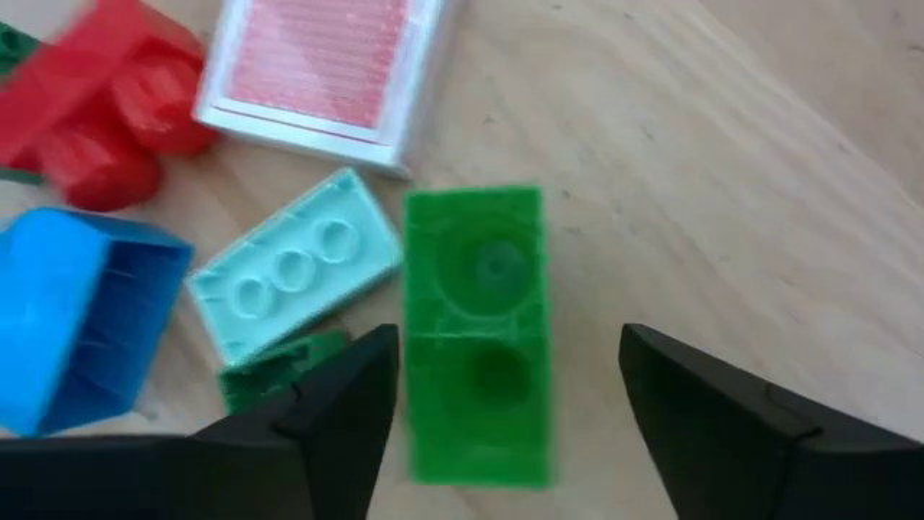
what in-plane offset gets the end effector aligned with the blue block at pixel (91, 267) in the wrist cam view
Left by 11.5 centimeters, then up by 0.9 centimeters
In the image from the wrist camera, what shift lines the gripper up on the red block at pixel (97, 96)?
Left by 11.9 centimeters, then up by 5.4 centimeters
How far in front of the end effector tip, along its axis, is the blue block at pixel (91, 267)?
2.4 centimeters
In gripper terms, how much left/right and up/down until the tool tip points at the green block at pixel (477, 304)?
Left by 0.8 centimeters, then up by 1.2 centimeters
Forward distance along the approach axis, fingertips to the red block at pixel (97, 96)?
4.9 centimeters
